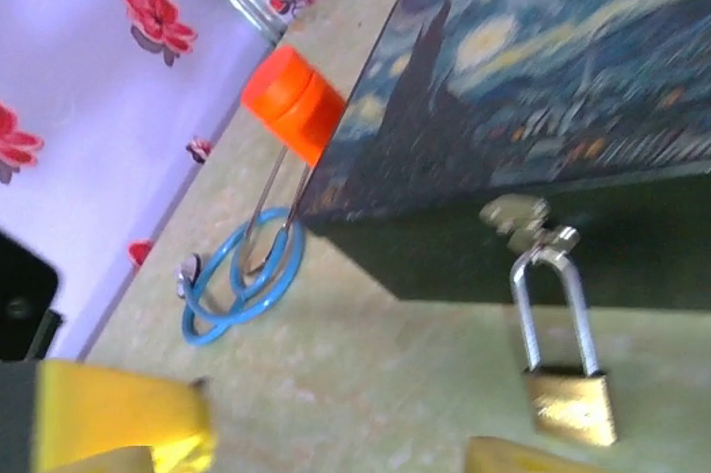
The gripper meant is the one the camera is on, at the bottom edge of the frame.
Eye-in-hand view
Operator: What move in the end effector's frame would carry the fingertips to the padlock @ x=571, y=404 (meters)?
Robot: right: 0.097 m / down: 0.056 m / forward: 0.083 m
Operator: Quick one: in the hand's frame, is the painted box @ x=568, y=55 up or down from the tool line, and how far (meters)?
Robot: up: 0.060 m
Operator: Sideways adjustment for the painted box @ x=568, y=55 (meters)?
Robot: right: 0.097 m
